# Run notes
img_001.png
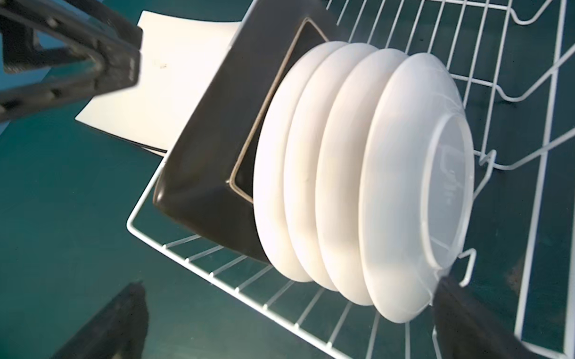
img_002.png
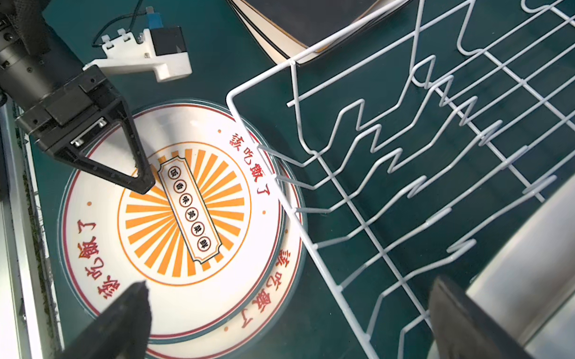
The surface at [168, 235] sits 0.316 meters from the camera.
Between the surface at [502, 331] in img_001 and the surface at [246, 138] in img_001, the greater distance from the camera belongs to the surface at [246, 138] in img_001.
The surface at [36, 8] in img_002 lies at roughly 0.199 meters from the camera.
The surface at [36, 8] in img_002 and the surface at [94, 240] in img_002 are 0.196 meters apart.
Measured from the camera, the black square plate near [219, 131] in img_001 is 0.205 meters away.
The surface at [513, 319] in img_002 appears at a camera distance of 0.157 meters.
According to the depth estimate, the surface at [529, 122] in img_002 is 0.316 meters from the camera.
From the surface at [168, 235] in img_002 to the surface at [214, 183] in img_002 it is 0.061 meters.
